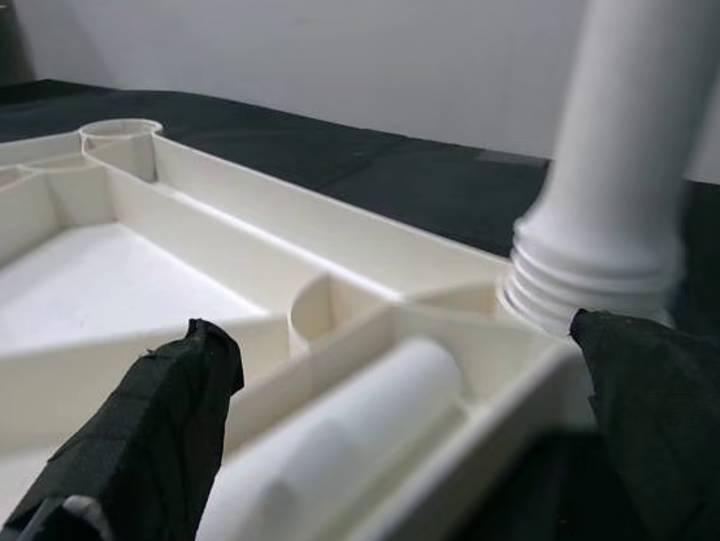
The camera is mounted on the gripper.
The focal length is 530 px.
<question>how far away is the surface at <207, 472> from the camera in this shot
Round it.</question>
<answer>Approximately 9 cm</answer>
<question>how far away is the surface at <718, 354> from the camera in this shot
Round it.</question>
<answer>Approximately 7 cm</answer>
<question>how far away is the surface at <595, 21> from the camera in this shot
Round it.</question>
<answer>Approximately 13 cm</answer>
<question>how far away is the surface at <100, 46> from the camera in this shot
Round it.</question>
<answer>Approximately 88 cm</answer>
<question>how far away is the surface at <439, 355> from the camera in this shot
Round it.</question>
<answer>Approximately 16 cm</answer>
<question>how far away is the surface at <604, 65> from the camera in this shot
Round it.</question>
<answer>Approximately 13 cm</answer>
